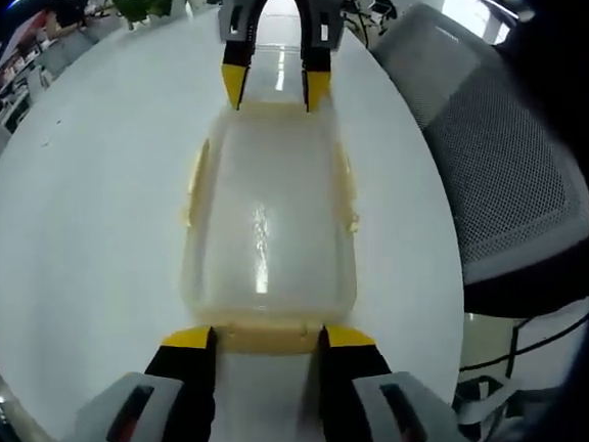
Query: Can you measure the yellow latch at column 264, row 338 to the spot at column 450, row 159? Use cm.
Result: They're about 27.5 centimeters apart.
Query: Which of the spot at column 326, row 323 and the spot at column 384, row 235 is at the greater distance from the camera?
Result: The spot at column 384, row 235, I'd say.
Query: I'm wondering how far the spot at column 326, row 323 is from the spot at column 384, row 235. Use cm.
Result: Best guess: 8.0 centimeters.
Query: I need to know which of the spot at column 456, row 232 and the yellow latch at column 264, row 338 is farther from the camera.
Result: The farther one is the spot at column 456, row 232.
Query: Please determine how far apart the spot at column 456, row 232 and the spot at column 443, row 156 are. Use cm.
Result: 10.5 centimeters
Query: Does the spot at column 277, row 162 appear closer to the camera than the spot at column 443, row 156 in this picture?
Result: yep
Query: the depth at the spot at column 222, row 133? Use cm.
Result: 18.5 centimeters or so.
Query: What's the range from the camera to the spot at column 450, row 159? Use cm.
Result: 21.0 centimeters from the camera.
